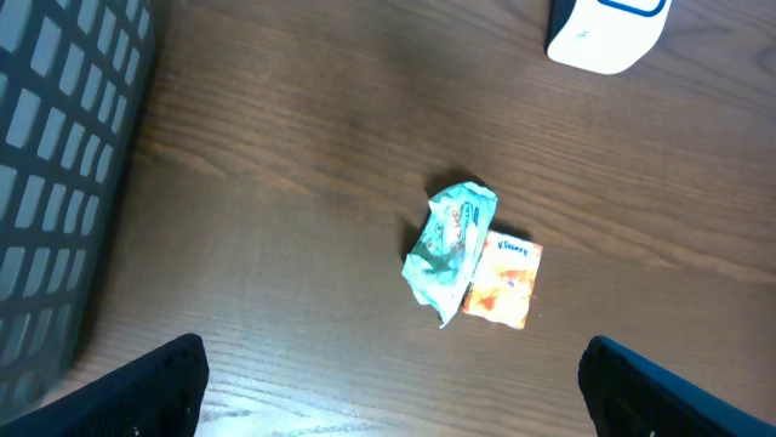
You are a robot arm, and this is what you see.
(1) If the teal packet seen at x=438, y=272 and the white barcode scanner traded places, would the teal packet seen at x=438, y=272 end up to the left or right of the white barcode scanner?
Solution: Right.
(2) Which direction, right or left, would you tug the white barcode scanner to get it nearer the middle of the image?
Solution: Left.
